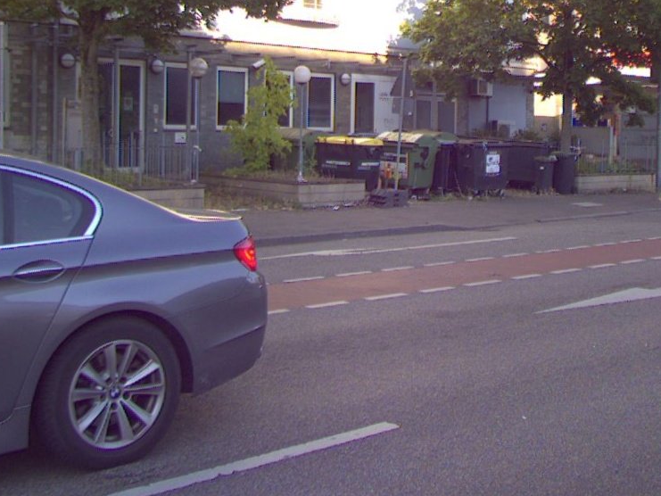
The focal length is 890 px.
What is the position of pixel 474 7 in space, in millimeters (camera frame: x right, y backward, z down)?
(3602, -21460, -5761)

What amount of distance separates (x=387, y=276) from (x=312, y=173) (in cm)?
890

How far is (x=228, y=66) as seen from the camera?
23.3 meters

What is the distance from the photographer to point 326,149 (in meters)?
19.3

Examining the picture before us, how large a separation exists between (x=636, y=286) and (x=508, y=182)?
14848mm

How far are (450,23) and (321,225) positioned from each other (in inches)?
376

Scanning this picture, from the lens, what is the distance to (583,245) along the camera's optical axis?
12555mm

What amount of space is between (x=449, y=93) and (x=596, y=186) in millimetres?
4575

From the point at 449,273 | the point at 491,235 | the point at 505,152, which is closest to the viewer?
the point at 449,273

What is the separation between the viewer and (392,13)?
2667 cm

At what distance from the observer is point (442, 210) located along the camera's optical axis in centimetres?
1779

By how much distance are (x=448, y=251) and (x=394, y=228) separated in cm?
321

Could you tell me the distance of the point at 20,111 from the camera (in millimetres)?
19856

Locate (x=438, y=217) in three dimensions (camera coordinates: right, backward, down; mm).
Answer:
(2060, -16722, -556)

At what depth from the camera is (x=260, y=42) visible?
23668 millimetres

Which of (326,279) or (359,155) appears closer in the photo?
(326,279)

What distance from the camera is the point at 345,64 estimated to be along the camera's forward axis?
2565 centimetres

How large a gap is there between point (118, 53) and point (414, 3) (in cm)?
1026

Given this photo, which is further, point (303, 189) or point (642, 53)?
point (642, 53)

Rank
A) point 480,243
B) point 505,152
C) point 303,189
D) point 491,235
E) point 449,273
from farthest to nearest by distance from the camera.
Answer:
1. point 505,152
2. point 303,189
3. point 491,235
4. point 480,243
5. point 449,273

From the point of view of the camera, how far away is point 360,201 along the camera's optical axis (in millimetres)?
18338

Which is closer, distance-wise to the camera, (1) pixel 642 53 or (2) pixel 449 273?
(2) pixel 449 273

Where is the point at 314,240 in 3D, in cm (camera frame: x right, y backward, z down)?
(-23, -1386, -12)
